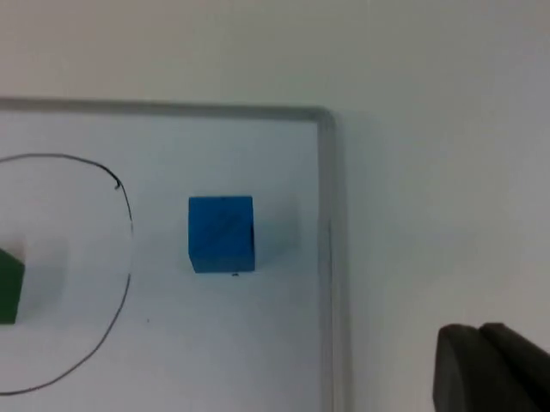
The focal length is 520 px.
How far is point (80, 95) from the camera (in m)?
0.499
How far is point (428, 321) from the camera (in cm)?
41.5
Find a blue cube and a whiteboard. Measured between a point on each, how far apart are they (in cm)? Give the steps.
Blue cube: pixel (220, 221), depth ~ 38.8 cm
Whiteboard: pixel (198, 342), depth ~ 40.2 cm
Gap across the image ~ 9.5 cm
Depth gap = 40.2 - 38.8 = 1.4 cm
Straight-line distance = sqrt(gap across the image**2 + depth gap**2) = sqrt(9.5**2 + 1.4**2) = 9.6 cm
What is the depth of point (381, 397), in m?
0.392
